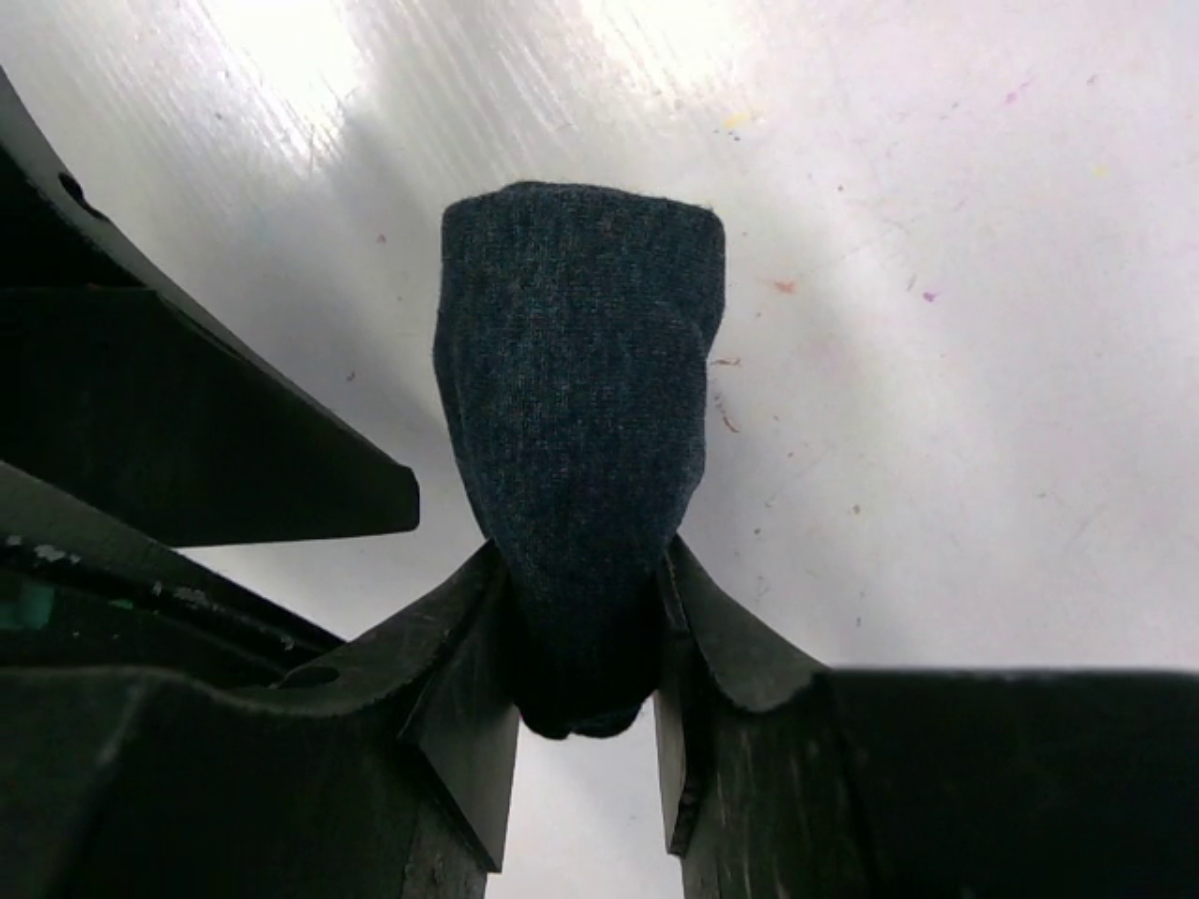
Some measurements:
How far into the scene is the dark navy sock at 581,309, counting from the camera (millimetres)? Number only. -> 103
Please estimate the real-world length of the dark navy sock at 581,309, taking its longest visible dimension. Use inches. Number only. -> 3.3
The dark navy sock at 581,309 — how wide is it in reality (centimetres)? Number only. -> 3.8
